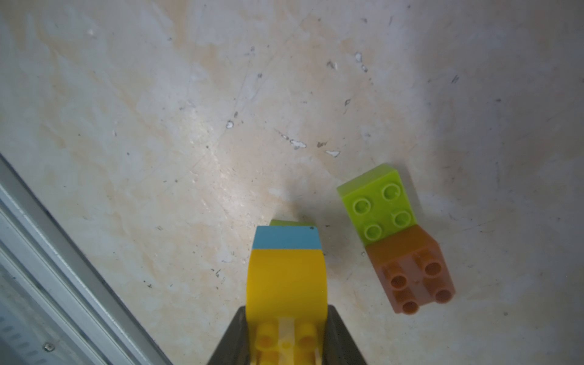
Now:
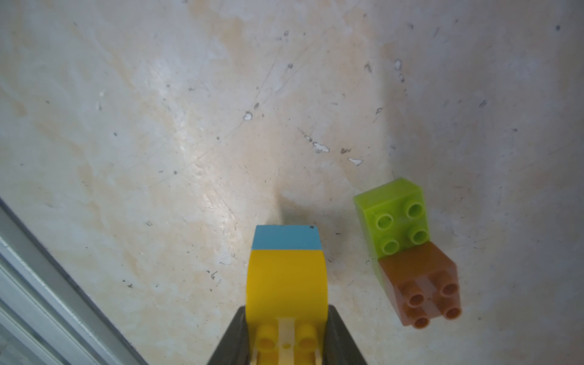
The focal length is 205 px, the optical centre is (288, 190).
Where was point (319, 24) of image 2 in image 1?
[280, 35]
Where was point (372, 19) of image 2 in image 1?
[326, 21]
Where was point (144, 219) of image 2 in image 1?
[155, 224]
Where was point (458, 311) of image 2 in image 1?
[449, 294]
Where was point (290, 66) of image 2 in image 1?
[260, 75]
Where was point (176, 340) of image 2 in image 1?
[192, 338]
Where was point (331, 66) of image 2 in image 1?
[295, 69]
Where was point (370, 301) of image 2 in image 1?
[373, 296]
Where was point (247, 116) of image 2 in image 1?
[229, 124]
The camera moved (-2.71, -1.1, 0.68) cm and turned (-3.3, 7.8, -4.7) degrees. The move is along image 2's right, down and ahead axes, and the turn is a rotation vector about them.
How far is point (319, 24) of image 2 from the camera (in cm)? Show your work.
Match in image 1: (280, 35)
Lens distortion: small, but non-square pixels can throw off triangulation
Depth ≈ 9.7 cm
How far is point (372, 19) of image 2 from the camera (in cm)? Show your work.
Match in image 1: (326, 21)
Lens distortion: small, but non-square pixels can throw off triangulation
Depth ≈ 9.6 cm
